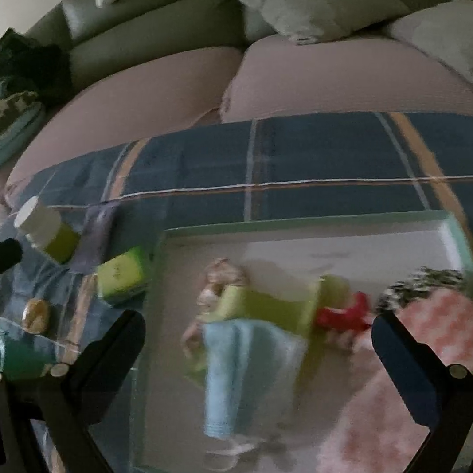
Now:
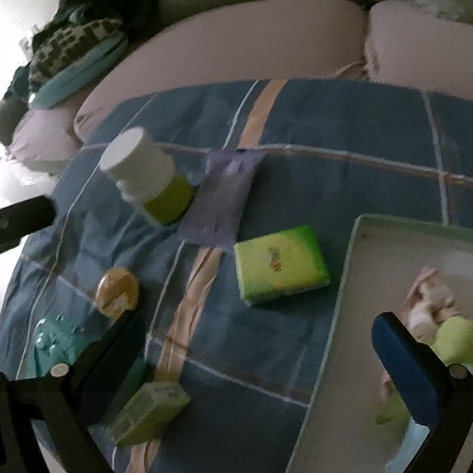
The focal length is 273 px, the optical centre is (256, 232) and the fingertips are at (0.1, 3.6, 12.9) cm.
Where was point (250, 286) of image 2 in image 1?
[104, 292]
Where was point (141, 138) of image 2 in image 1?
[36, 203]
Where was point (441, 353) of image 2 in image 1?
[219, 316]
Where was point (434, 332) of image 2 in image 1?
[215, 302]
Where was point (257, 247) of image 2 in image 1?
[108, 266]
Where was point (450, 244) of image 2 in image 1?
[248, 237]
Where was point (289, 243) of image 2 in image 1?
[126, 260]
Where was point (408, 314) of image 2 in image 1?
[201, 293]
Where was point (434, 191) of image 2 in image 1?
[241, 200]
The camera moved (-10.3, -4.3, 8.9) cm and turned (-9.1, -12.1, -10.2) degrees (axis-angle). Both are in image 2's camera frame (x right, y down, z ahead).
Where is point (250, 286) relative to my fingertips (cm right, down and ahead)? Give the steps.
Match in image 1: (104, 292)
Lens distortion: too large to triangulate
Depth by eye ≈ 19.3 cm
Right of the camera = (x − centre x) × depth / focal length = (250 − 256) × 19.3 / 273 = -0.4 cm
Down from the camera = (y − centre y) × depth / focal length = (286 − 232) × 19.3 / 273 = 3.8 cm
Offset = (right, down, depth) − fingertips = (-0.4, 3.8, 19.3) − (0.1, 3.6, 12.9) = (-0.5, 0.2, 6.4) cm
Between the fingers? no
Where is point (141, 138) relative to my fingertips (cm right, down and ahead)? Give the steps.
Match in image 1: (36, 203)
Lens distortion: too large to triangulate
Depth by eye ≈ 20.0 cm
Right of the camera ≈ -9.4 cm
Down from the camera ≈ -7.7 cm
Offset = (right, down, depth) − fingertips = (-9.4, -7.7, 20.0) − (0.1, 3.6, 12.9) = (-9.5, -11.3, 7.1) cm
Between the fingers? no
